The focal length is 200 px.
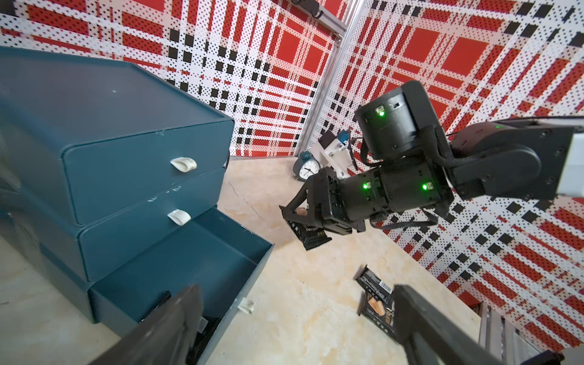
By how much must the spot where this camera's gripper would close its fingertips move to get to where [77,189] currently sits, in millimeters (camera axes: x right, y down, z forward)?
(-165, -44, 60)

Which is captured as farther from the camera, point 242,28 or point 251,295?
point 242,28

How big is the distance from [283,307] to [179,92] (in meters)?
0.355

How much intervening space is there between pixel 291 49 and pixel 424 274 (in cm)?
71.9

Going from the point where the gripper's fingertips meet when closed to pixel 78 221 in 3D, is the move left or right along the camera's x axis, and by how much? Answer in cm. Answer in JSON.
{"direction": "left", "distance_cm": 17.7}

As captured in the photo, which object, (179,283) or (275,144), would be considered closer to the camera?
(179,283)

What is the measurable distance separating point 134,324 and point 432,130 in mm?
347

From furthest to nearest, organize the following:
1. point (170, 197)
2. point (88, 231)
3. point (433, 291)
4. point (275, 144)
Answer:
point (275, 144), point (433, 291), point (170, 197), point (88, 231)

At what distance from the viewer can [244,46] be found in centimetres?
55.6

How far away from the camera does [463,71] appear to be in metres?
0.523

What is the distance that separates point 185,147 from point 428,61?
66.4 centimetres

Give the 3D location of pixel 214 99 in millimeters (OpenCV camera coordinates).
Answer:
(-232, -220, 594)

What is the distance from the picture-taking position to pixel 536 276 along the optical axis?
471 mm

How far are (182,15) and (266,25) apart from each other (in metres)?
0.213

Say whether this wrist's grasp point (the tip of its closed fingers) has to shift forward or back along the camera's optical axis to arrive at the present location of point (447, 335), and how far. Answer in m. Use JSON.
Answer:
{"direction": "back", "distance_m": 0.031}

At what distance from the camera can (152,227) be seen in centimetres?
24.6

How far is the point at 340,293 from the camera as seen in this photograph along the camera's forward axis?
0.402 metres

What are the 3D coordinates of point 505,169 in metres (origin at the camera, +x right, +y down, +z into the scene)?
(0.170, -0.008, 0.165)

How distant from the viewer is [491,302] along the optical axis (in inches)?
20.86

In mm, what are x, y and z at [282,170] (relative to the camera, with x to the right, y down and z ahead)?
(-44, -31, 727)

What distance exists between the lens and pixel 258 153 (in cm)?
79.5

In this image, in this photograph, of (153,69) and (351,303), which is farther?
(153,69)

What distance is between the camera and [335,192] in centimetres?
26.3

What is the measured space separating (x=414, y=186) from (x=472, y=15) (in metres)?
0.573

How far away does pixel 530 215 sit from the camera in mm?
467

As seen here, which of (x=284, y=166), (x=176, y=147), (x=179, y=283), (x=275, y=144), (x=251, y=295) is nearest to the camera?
(x=176, y=147)

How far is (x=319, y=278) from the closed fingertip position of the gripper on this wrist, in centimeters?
35.0
